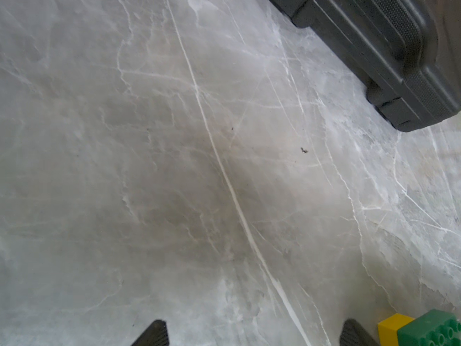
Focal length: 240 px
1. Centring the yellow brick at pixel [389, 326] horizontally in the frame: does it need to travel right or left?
left
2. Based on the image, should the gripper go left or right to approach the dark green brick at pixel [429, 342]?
right
